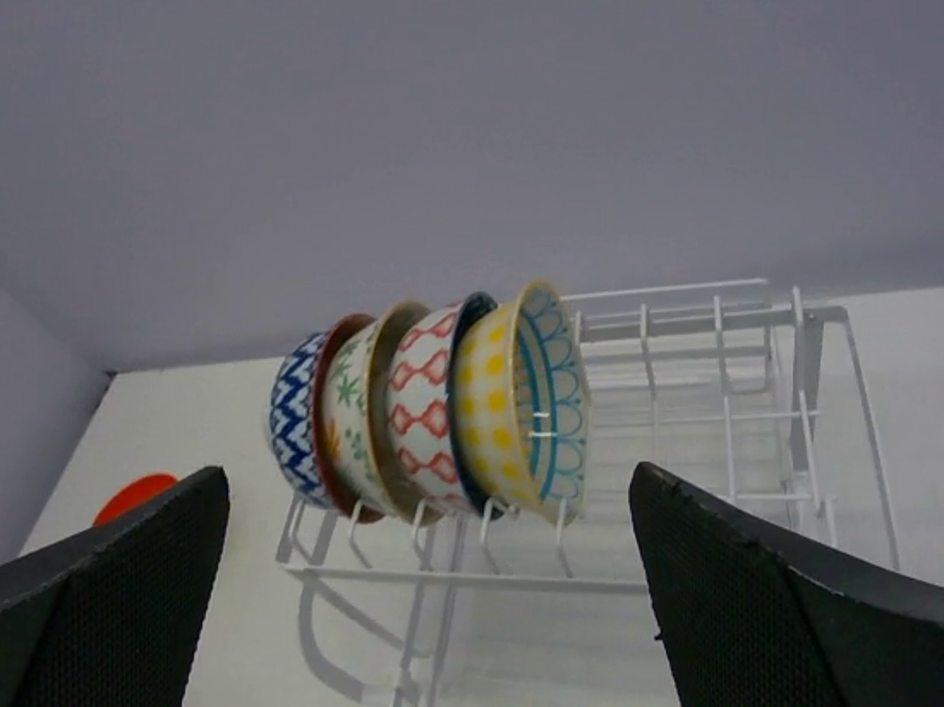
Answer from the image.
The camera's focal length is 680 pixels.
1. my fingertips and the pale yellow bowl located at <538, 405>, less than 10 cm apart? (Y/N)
N.
